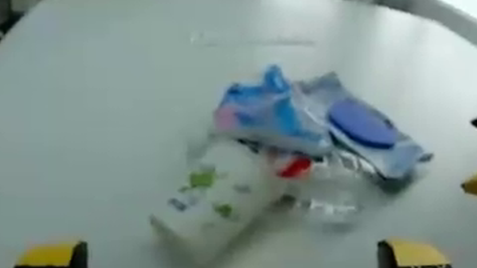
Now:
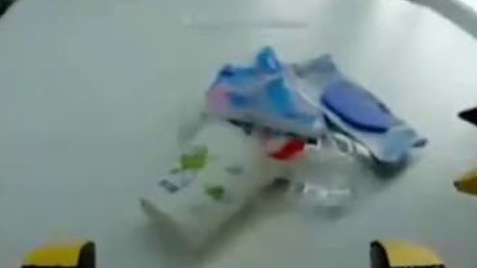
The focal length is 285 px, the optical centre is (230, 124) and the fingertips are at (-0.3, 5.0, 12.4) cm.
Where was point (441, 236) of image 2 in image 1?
[447, 244]
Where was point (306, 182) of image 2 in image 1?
[313, 198]
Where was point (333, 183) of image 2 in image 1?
[339, 199]
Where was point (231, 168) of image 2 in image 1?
[239, 186]
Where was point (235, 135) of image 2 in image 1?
[243, 153]
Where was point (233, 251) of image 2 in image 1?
[240, 266]
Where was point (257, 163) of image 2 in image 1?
[264, 181]
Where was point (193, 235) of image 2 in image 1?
[201, 251]
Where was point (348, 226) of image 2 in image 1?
[354, 241]
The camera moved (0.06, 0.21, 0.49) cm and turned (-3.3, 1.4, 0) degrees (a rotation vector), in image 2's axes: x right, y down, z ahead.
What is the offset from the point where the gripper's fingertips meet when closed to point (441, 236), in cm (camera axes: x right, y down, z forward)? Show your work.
In image 1: (447, 244)
Lens distortion: too large to triangulate
Estimated depth ≈ 22.5 cm
Right of the camera ≈ 22.7 cm
Down from the camera ≈ 12.1 cm
Offset = (right, down, depth) − fingertips = (22.7, 12.1, 22.5) − (-0.3, 5.0, 12.4) = (23.0, 7.1, 10.1) cm
If I closed now, would that point be between the fingertips? no
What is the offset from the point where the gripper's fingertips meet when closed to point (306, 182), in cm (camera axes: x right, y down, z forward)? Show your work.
In image 1: (313, 198)
Lens distortion: small
Corrected for the turn = (313, 198) rotated by (3.3, -1.4, 0) degrees = (304, 180)
Disparity in x = 304 − 306 = -2 px, too small to triangulate
Estimated depth ≈ 24.2 cm
Right of the camera ≈ 6.7 cm
Down from the camera ≈ 5.1 cm
Offset = (right, down, depth) − fingertips = (6.7, 5.1, 24.2) − (-0.3, 5.0, 12.4) = (7.0, 0.1, 11.8) cm
If I closed now, would that point be between the fingertips? no
